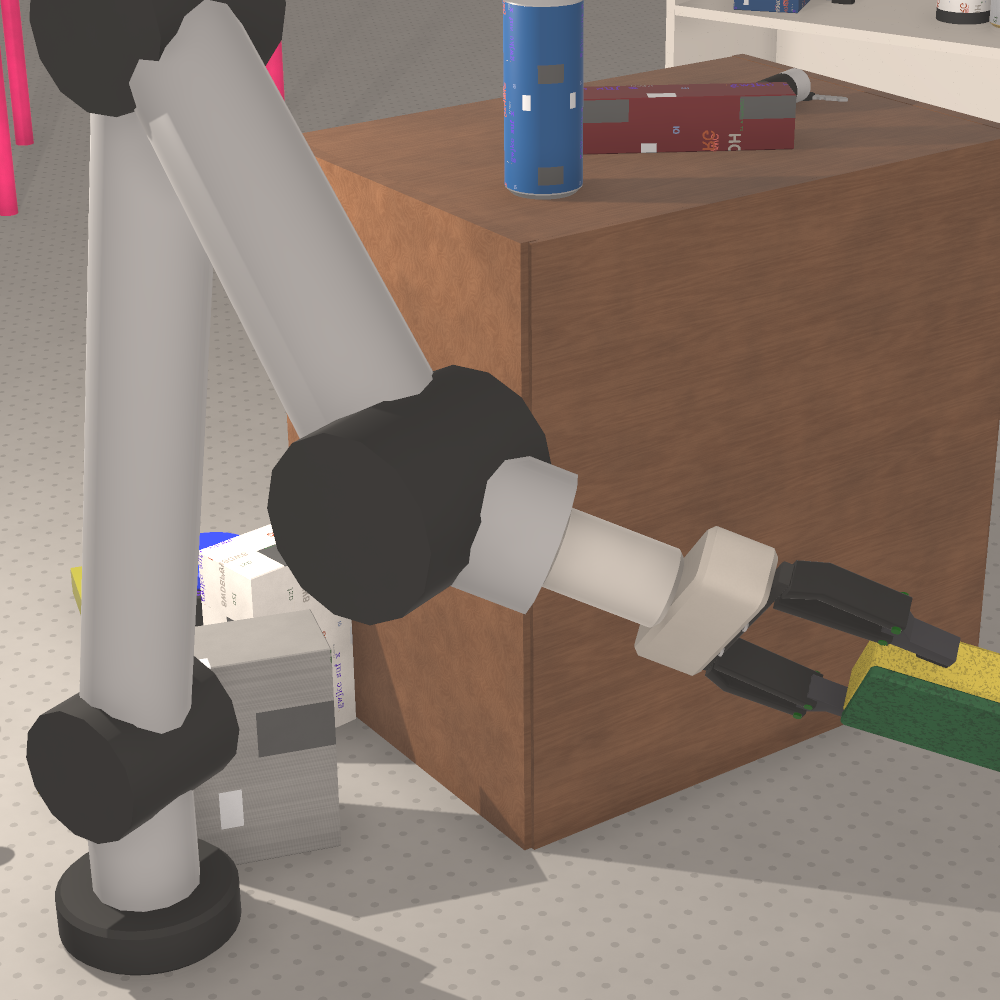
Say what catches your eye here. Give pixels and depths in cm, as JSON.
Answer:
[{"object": "box", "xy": [274, 739], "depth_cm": 147.4}]

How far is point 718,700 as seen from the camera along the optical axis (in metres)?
1.580

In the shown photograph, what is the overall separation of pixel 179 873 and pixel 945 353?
2.234 feet

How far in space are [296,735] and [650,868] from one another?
10.50 inches

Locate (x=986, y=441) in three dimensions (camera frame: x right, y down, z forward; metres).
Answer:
(0.380, -0.046, 1.658)

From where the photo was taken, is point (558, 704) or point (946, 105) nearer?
point (558, 704)

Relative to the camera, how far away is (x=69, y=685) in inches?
68.72

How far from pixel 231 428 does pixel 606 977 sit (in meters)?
1.007

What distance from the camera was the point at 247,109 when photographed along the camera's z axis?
3.519 feet

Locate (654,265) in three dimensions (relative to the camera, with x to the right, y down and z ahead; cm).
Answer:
(10.2, -15.5, 139.8)

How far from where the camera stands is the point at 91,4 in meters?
1.105

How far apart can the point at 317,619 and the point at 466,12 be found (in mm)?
2765

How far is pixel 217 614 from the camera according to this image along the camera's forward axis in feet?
5.312

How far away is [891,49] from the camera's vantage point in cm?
297.9

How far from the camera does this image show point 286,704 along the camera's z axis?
146.6 cm

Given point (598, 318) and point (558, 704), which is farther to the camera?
point (558, 704)

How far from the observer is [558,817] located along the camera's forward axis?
1523mm

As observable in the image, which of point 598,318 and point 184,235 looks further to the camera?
point 598,318
